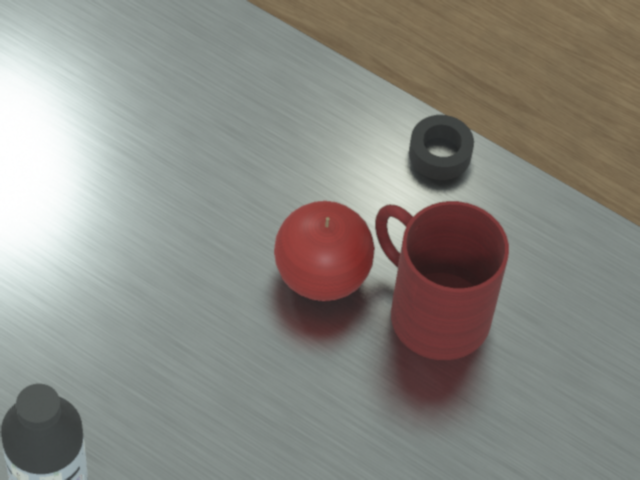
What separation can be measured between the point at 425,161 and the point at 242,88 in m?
0.17

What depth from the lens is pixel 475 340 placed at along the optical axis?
1.55 meters

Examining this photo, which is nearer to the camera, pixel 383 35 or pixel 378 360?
pixel 378 360

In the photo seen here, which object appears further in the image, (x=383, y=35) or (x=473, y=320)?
(x=383, y=35)

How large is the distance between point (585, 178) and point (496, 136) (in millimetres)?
135

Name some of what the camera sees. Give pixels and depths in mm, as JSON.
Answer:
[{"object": "bottle", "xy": [43, 437], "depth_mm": 1388}]

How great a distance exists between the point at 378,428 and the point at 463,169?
0.25 m

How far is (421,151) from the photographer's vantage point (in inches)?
64.78

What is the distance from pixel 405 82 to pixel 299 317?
1262 mm

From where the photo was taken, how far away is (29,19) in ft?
5.64

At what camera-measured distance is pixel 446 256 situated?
62.25 inches

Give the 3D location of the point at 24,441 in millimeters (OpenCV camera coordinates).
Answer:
(-204, 139, 1391)

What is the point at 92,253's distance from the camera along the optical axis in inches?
62.97

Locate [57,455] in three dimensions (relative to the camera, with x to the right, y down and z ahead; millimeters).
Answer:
(-182, 149, 1398)

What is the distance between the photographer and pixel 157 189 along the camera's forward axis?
1635 mm

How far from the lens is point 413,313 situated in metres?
1.52

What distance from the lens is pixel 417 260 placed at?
1.57 m

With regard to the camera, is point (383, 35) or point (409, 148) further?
point (383, 35)
